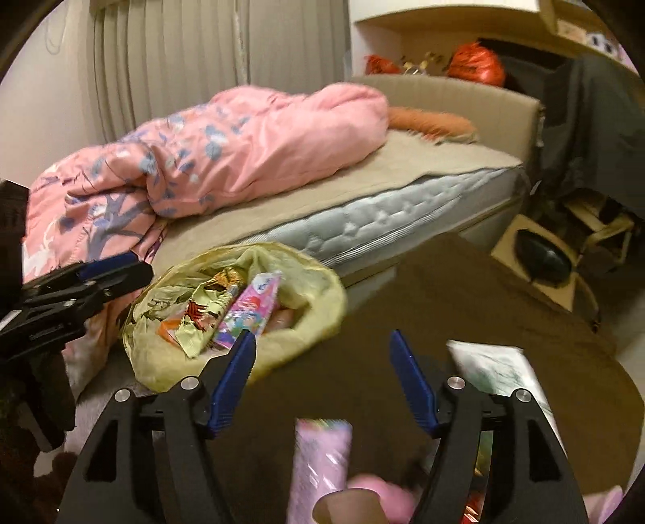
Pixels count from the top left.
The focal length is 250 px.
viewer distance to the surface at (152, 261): 12.9 inches
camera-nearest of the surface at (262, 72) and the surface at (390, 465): the surface at (390, 465)
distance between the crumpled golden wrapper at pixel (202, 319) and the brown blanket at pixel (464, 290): 11.7 inches
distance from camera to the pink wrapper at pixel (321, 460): 5.4 inches
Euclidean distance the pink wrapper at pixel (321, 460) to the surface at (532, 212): 61.5 inches
